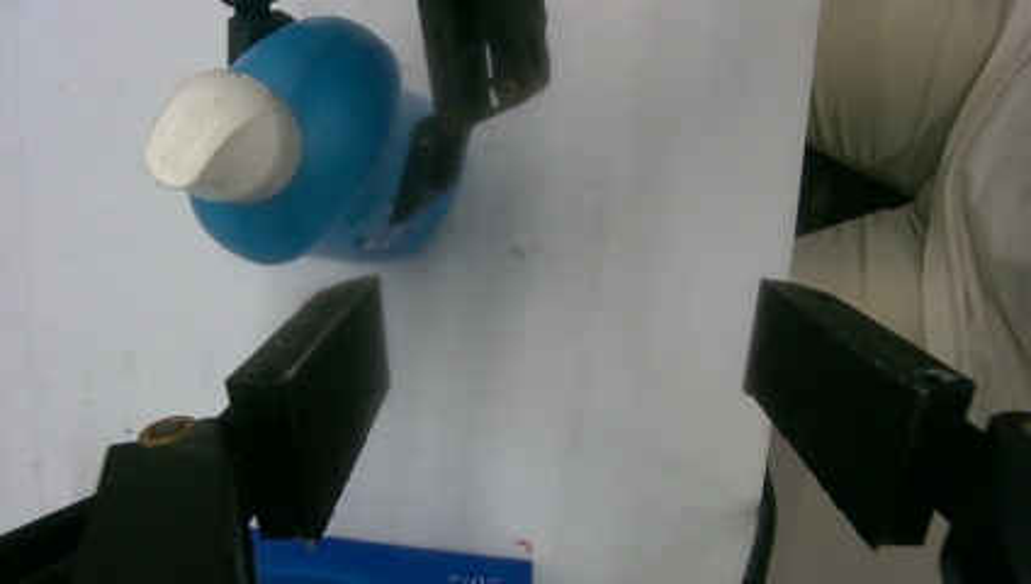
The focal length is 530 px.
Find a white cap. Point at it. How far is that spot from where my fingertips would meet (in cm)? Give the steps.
Where the fingertips would meet: pixel (563, 322), depth ≈ 11.2 cm
White cap: pixel (224, 144), depth ≈ 12.3 cm
Ahead = object depth - fingertip depth = 12.3 - 11.2 = 1.1 cm
Right of the fingertips ≈ -7.8 cm
Down from the fingertips ≈ -4.1 cm
Distance = sqrt(ahead^2 + right^2 + down^2) = sqrt(1.1^2 + (-7.8)^2 + (-4.1)^2) = 8.9 cm
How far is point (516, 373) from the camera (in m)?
0.33
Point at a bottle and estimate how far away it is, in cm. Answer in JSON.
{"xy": [280, 135], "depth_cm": 13.5}
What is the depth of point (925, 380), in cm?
6.7
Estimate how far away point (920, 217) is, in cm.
45.5
